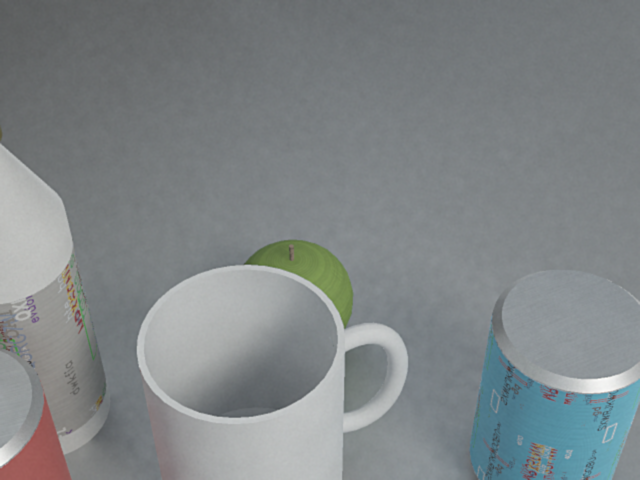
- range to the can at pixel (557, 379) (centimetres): 43
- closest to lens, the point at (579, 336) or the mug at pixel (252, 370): point at (579, 336)
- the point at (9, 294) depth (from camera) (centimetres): 44
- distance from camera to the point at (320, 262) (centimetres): 55
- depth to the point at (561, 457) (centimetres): 46
